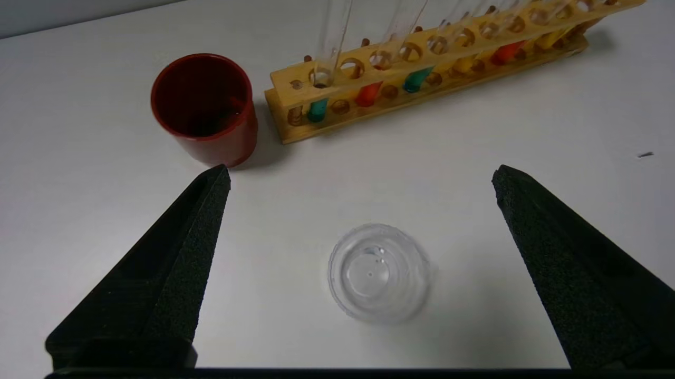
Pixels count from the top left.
### What's the distance to the spot at pixel 210,140 from the camera position (millimetres)?
285

### Guess how far the spot at pixel 58,299 is from the lens. Give it in millimetres.
320

### Which one is closer to the lens, the spot at pixel 648,312 or the spot at pixel 600,181, in this image?
spot at pixel 648,312

### Who is nearer to the camera, the spot at pixel 95,321 or the spot at pixel 286,157?
spot at pixel 95,321

